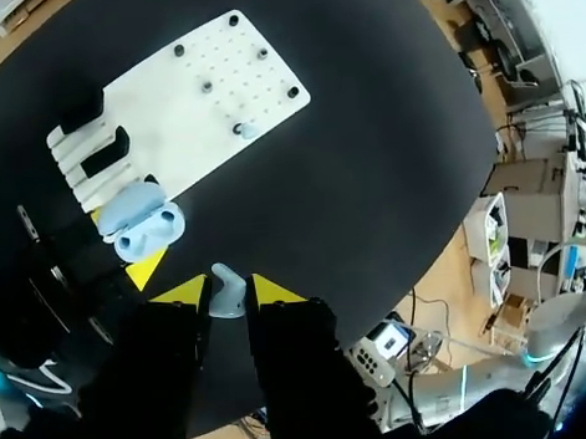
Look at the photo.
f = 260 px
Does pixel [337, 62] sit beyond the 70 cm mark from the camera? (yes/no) No.
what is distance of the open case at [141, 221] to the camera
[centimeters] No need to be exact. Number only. 14
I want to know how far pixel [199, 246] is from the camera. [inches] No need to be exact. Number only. 11
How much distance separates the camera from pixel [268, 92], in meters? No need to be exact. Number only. 0.28
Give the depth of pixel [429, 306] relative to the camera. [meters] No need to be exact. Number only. 1.39
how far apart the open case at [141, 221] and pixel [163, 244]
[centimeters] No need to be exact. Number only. 2
